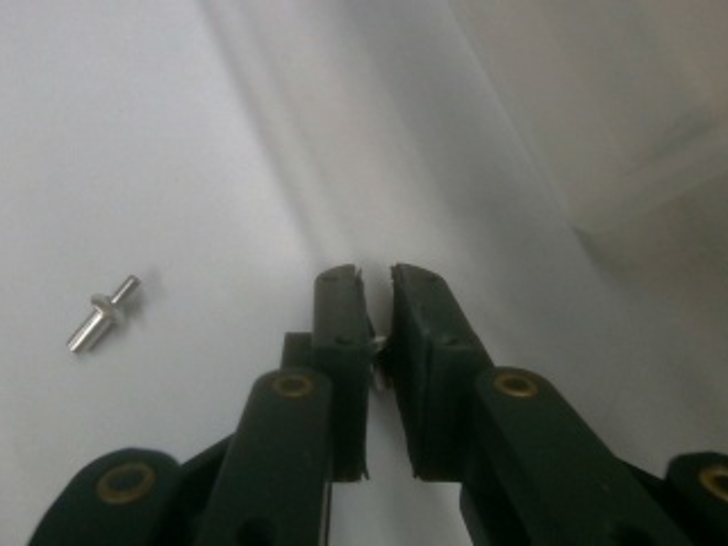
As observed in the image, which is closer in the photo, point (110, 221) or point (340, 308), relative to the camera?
point (340, 308)

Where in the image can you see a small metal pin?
(376, 362)

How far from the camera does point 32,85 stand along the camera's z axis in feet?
0.40

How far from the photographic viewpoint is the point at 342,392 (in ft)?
0.24

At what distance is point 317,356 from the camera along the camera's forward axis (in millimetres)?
73

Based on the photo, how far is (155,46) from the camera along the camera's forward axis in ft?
0.41

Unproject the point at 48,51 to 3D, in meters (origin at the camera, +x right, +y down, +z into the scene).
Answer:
(-0.083, -0.058, 0.123)

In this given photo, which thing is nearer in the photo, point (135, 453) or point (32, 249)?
point (135, 453)

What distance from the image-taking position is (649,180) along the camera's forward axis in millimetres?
122

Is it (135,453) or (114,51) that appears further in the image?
(114,51)

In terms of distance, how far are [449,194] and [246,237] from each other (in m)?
0.05

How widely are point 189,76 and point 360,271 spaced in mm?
69

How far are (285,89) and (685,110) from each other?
9.9 centimetres

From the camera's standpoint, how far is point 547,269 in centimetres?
11.7

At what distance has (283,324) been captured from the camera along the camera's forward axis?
11.2 centimetres

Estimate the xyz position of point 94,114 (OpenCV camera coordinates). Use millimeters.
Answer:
(-69, -40, 120)

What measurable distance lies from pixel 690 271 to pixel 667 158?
0.092 ft

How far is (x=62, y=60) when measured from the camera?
0.12 m
